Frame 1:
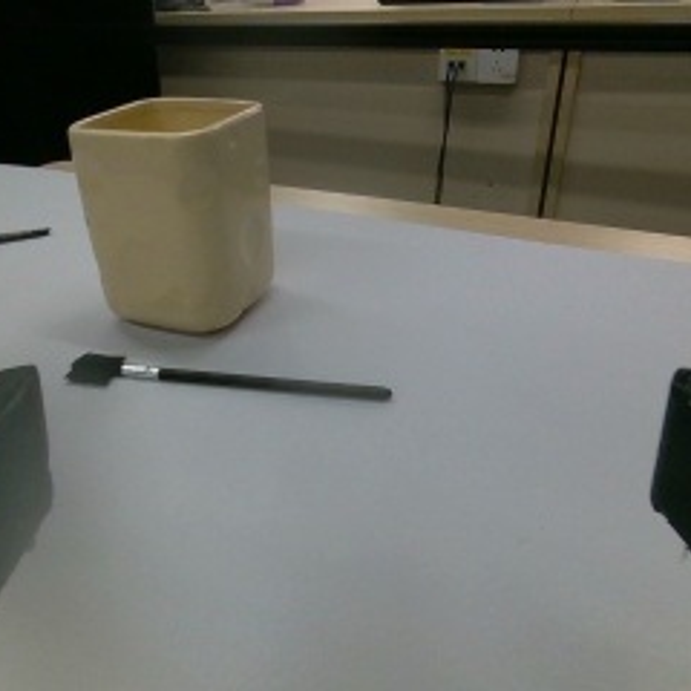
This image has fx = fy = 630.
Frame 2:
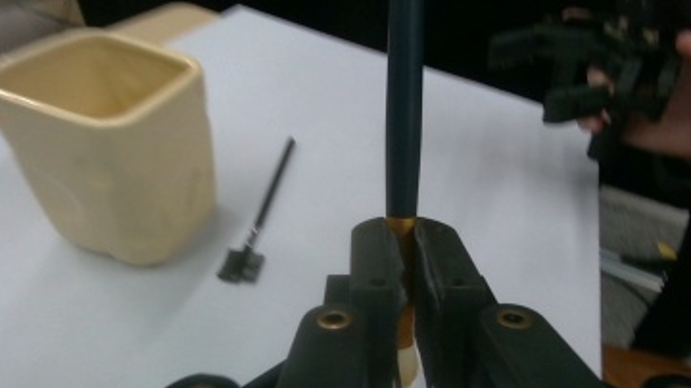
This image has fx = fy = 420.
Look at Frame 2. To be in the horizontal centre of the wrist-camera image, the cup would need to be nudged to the right.
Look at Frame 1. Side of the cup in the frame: left.
